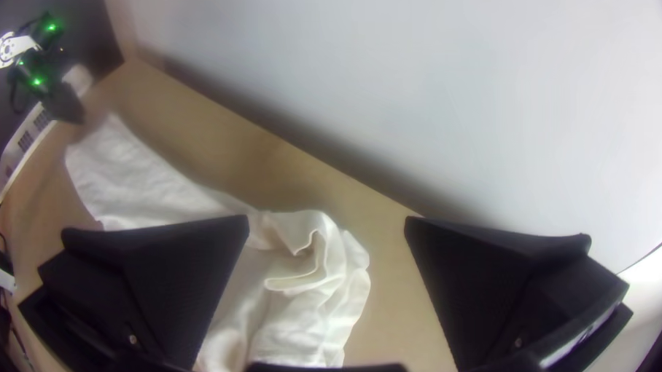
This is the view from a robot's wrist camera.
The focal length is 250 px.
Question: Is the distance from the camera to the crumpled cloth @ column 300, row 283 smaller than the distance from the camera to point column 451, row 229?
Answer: no

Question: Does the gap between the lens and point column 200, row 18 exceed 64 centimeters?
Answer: no

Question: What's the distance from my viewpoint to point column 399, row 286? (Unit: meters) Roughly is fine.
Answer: 0.29 meters

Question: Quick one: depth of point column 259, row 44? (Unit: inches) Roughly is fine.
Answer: 16 inches

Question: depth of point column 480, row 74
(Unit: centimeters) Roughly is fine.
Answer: 25 centimeters

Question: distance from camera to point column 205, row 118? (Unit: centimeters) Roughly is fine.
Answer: 39 centimeters

